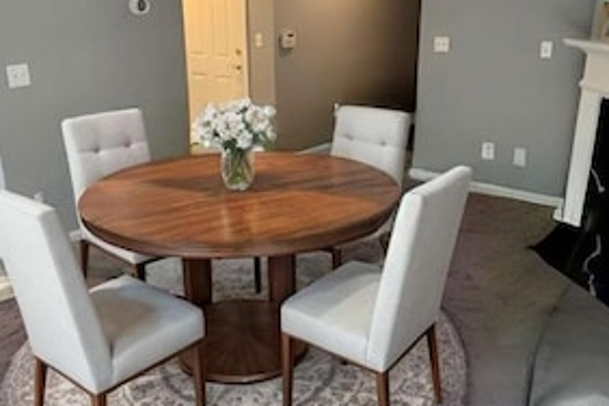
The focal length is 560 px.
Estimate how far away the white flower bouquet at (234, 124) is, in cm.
224.8
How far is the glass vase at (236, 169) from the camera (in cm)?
232.2
